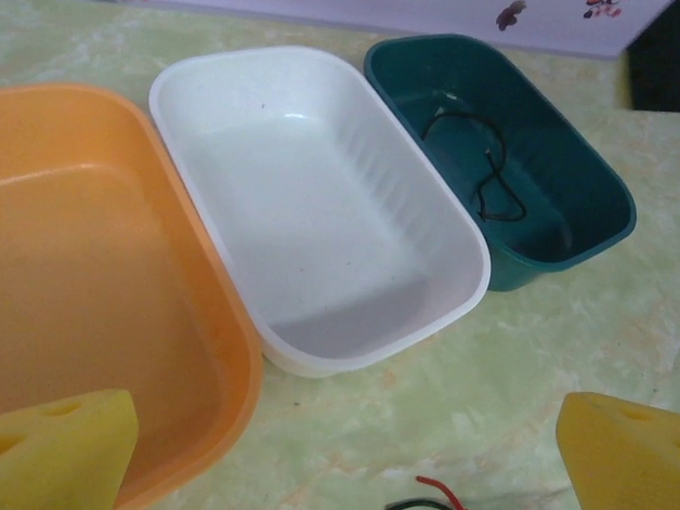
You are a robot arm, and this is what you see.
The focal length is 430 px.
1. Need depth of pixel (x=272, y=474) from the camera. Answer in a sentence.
The distance between the lens and pixel (x=272, y=474) is 239 mm.
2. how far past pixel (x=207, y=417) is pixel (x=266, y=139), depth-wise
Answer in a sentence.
Pixel (x=266, y=139) is more remote from the camera than pixel (x=207, y=417) by 118 mm.
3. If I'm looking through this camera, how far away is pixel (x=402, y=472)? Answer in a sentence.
The depth at pixel (x=402, y=472) is 257 mm.
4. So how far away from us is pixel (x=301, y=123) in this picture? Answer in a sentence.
The range from the camera to pixel (x=301, y=123) is 375 mm.
